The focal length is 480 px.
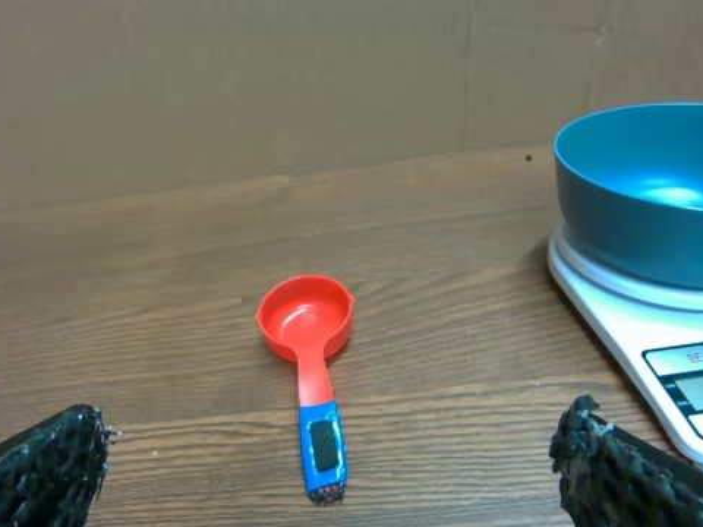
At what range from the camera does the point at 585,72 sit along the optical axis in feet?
1.817

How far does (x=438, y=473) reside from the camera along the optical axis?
24.6 centimetres

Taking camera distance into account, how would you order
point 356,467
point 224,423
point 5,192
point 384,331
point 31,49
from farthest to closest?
point 5,192, point 31,49, point 384,331, point 224,423, point 356,467

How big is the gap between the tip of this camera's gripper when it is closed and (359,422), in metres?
0.191

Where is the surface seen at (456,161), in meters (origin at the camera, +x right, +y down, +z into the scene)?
(0.124, -0.121, 0.568)

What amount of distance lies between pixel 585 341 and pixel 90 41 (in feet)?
1.814

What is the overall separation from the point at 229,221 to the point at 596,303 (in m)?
0.355

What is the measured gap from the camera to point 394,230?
0.453m

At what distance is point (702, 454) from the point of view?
22.7 centimetres

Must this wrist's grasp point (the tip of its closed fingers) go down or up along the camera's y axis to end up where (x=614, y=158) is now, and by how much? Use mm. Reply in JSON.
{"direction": "up", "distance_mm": 115}

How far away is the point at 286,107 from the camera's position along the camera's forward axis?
0.552 metres

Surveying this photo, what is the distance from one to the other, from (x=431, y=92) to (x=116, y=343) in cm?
42.4

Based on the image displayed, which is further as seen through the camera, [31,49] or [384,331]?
[31,49]

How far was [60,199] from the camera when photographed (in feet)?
1.947

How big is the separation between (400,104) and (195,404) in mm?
410

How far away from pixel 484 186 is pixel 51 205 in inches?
20.92

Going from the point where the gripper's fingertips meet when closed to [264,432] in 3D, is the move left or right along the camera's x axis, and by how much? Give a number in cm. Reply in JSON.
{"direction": "left", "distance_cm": 4.8}

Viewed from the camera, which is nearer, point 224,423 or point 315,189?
point 224,423

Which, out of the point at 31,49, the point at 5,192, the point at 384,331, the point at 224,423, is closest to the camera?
the point at 224,423

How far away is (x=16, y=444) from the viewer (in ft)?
0.237

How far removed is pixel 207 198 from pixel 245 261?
0.535 feet

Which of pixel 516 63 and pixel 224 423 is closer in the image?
pixel 224 423

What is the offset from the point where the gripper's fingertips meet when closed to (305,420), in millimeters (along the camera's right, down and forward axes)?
(-22, 52, 165)

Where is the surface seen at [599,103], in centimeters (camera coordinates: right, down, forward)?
(29.6, -19.2, 57.4)

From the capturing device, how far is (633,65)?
554 millimetres

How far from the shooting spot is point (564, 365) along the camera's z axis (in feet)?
0.973

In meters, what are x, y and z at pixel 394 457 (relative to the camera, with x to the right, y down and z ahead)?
(0.023, 0.104, 0.256)
